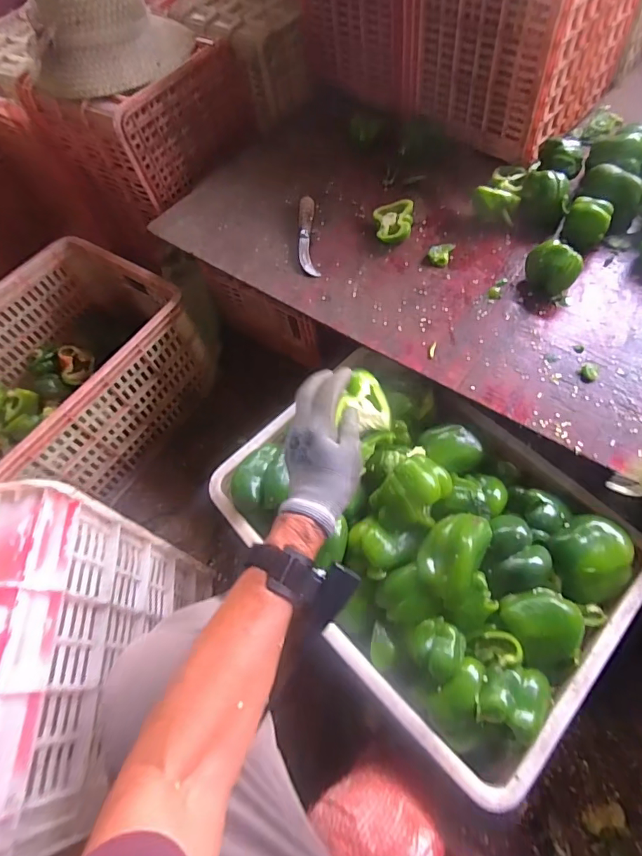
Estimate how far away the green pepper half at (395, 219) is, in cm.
80.6
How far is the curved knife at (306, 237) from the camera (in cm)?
80.7
